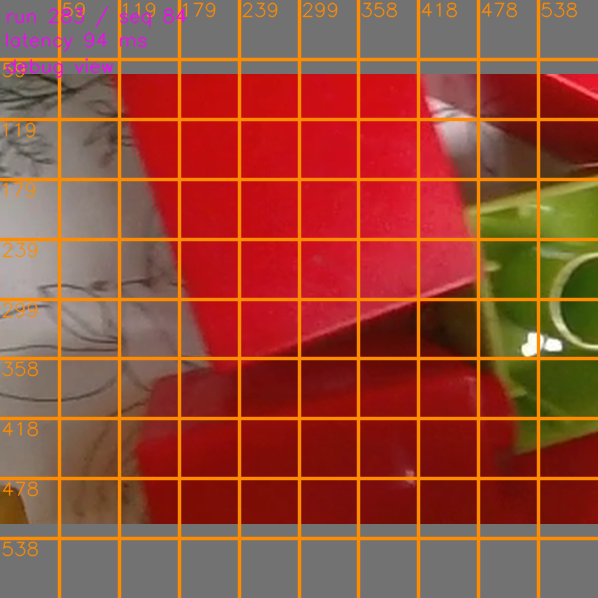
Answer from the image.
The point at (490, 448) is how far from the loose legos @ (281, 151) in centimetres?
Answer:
About 4.1cm, straight-line.
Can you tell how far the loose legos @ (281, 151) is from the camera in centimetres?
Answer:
The loose legos @ (281, 151) sits about 8.2cm away.
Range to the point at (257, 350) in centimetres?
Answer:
I'd estimate 8.4cm.
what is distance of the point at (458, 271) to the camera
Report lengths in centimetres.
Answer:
Close to 8.6cm.
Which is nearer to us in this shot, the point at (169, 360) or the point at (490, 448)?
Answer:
The point at (490, 448) is nearer.
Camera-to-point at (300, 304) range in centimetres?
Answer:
Looks like 8.4cm.
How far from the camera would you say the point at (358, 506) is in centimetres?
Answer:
I'd estimate 8.8cm.
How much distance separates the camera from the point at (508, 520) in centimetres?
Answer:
9.0cm from the camera.
